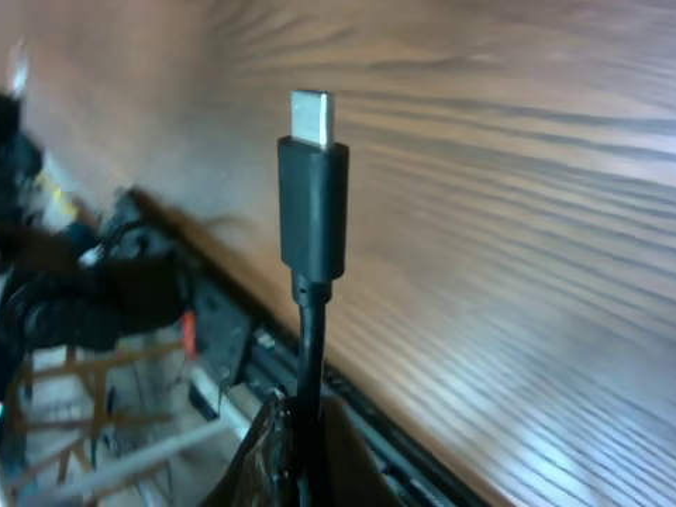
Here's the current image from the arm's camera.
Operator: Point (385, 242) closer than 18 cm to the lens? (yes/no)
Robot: No
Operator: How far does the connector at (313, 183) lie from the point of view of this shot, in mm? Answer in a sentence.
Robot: From the viewpoint of this photo, the connector at (313, 183) is 78 mm away.
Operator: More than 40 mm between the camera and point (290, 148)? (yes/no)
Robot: Yes
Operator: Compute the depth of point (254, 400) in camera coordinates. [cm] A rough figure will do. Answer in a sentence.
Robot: Point (254, 400) sits 35 cm from the camera.
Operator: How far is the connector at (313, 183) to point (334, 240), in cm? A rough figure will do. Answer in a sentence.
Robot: The distance separating the connector at (313, 183) and point (334, 240) is roughly 1 cm.
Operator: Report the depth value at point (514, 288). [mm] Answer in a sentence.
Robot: From the lens, point (514, 288) is about 229 mm away.
